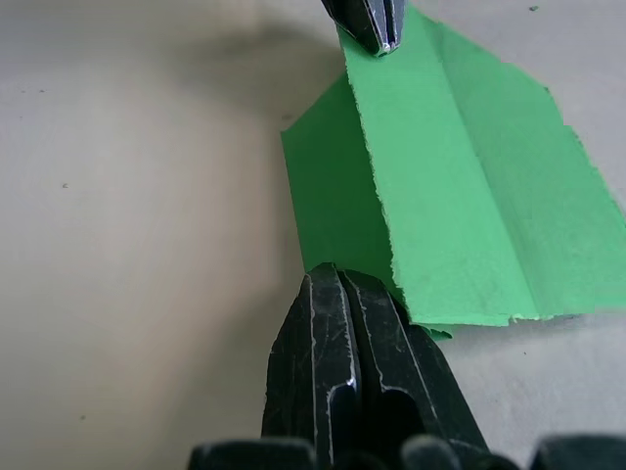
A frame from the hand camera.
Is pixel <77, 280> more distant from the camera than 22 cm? no
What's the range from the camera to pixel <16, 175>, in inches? 4.9 in
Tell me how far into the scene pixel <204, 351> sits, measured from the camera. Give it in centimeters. 10.1 cm
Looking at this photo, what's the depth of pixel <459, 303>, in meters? 0.085 m
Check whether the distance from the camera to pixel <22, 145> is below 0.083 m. no
